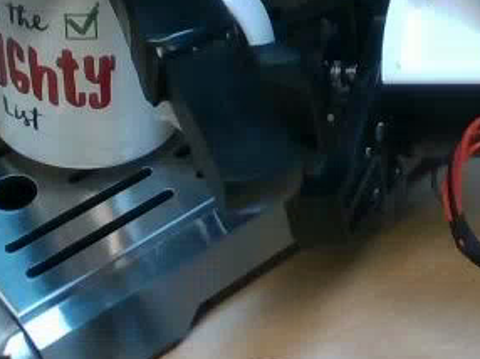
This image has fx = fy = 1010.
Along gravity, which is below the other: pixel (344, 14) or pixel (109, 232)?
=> Pixel (109, 232).
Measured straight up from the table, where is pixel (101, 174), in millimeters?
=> About 58 millimeters.
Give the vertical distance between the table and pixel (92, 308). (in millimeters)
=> About 53 millimeters.
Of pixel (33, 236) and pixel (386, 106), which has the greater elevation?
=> Pixel (386, 106).
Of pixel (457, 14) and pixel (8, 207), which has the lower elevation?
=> Pixel (8, 207).
